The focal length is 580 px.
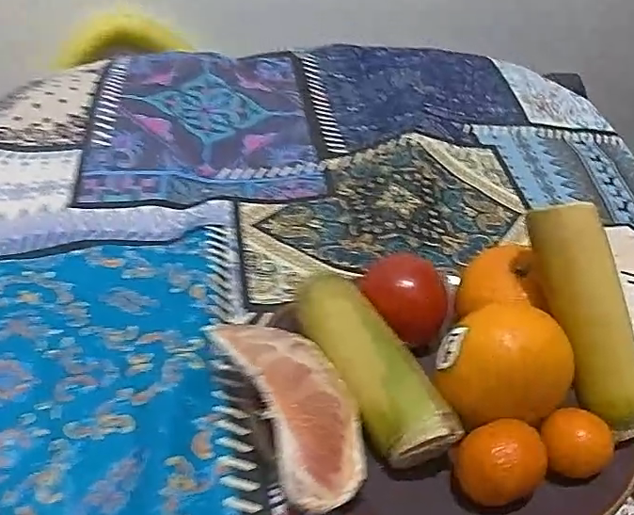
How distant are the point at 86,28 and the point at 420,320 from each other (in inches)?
45.37

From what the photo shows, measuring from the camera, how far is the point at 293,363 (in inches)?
9.49

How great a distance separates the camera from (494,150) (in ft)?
1.655

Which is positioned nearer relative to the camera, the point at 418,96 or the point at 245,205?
the point at 245,205

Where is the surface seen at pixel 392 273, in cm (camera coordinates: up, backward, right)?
(-0.8, -29.2, 3.8)

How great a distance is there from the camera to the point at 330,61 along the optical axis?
61.1 centimetres

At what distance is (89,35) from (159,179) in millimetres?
904

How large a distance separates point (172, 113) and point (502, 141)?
296 mm

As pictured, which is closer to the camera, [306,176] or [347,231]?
[347,231]

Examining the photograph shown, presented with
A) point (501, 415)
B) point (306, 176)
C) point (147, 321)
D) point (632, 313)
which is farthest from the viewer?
point (306, 176)

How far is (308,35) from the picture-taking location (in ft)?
4.264

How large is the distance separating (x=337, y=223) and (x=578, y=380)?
0.218 metres

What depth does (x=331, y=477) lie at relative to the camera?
0.626ft

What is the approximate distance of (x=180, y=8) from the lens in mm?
1175

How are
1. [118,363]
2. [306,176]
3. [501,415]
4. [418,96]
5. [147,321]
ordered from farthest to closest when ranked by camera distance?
[418,96] > [306,176] > [147,321] > [118,363] > [501,415]

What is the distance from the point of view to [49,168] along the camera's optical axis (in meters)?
0.422

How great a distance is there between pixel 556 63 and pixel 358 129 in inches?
49.87

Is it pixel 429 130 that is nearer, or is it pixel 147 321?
pixel 147 321

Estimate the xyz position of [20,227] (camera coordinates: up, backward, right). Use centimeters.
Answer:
(3.2, -37.8, -21.2)

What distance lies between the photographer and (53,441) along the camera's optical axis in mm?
235

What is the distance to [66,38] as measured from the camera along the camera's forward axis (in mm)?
1127

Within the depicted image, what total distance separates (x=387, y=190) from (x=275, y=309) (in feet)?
0.467

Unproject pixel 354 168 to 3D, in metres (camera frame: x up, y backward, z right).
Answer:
(0.073, -0.466, 0.029)
